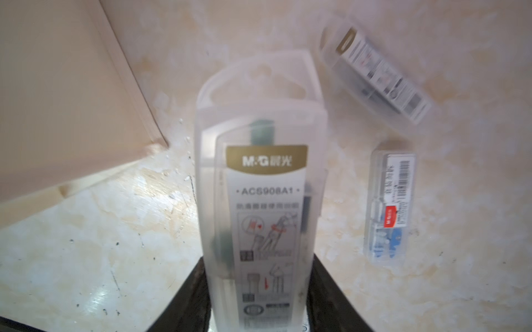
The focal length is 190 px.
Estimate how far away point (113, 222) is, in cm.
20.1
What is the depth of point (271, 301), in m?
0.077
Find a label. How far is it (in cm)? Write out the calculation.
Pixel: (355, 49)
Edges: (343, 37), (424, 113)
Apparent size = sqrt((424 - 343)^2 + (113 - 37)^2) = 111 px
Real size ≈ 10.8 cm
Distance = focal length * real size / apparent size = 190 * 10.8 / 111 = 18.5 cm
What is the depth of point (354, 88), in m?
0.190
